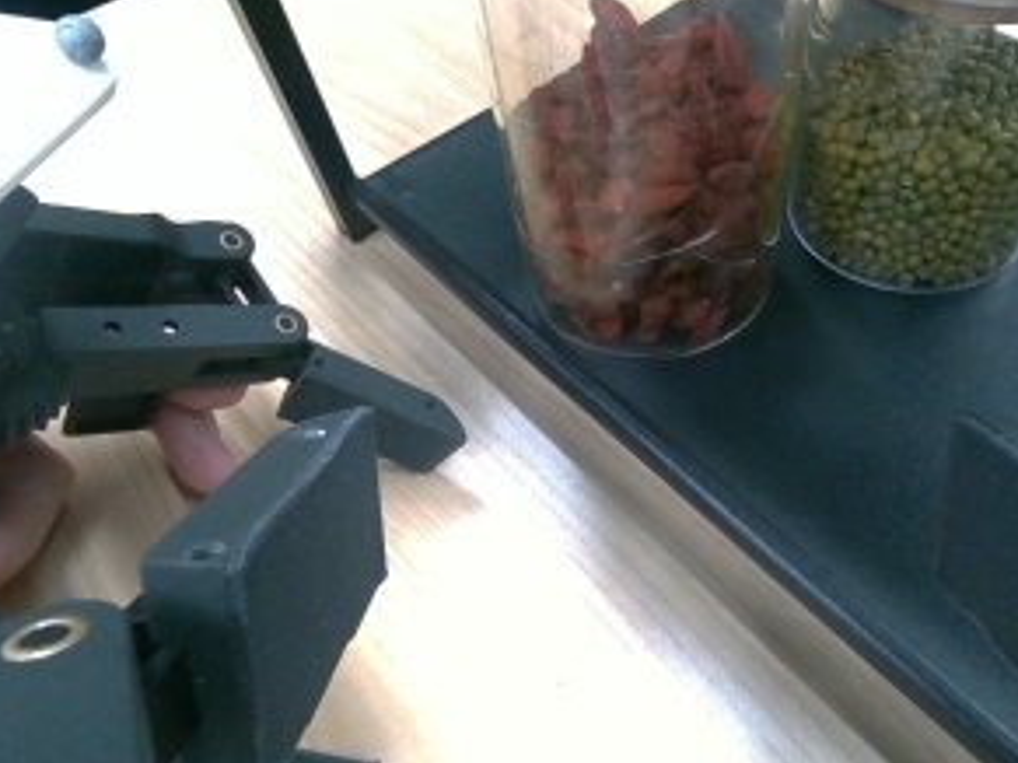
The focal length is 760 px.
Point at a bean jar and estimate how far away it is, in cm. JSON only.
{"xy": [645, 71], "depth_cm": 13.2}
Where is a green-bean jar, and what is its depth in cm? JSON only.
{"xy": [956, 68], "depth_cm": 15.0}
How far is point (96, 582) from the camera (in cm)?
18.5
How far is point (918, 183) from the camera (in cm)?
17.1
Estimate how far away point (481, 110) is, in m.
0.287
